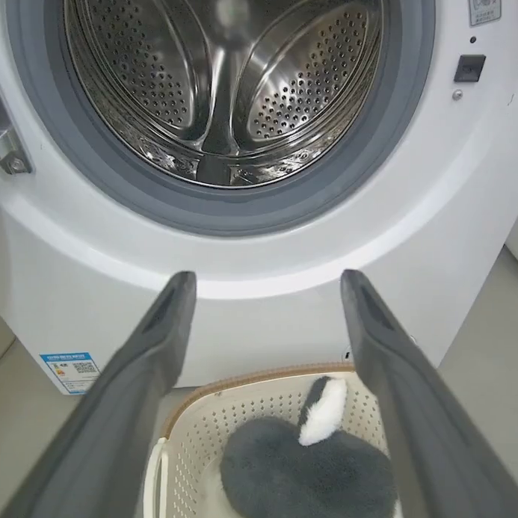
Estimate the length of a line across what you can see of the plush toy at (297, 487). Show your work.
True span ≈ 17.4 cm
Edge pixels: (244, 517), (372, 445)
Apparent span = sqrt((372 - 244)^2 + (517 - 445)^2) = 147 px
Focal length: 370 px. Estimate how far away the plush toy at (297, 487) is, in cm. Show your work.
Distance from the camera = focal length * true span / apparent span = 370 * 17.4 / 147 = 43.8 cm
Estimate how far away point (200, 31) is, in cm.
61.3
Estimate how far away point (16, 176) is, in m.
0.350
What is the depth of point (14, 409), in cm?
59.4
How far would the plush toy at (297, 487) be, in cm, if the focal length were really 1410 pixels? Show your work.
Distance from the camera = focal length * true span / apparent span = 1410 * 17.4 / 147 = 166.9 cm
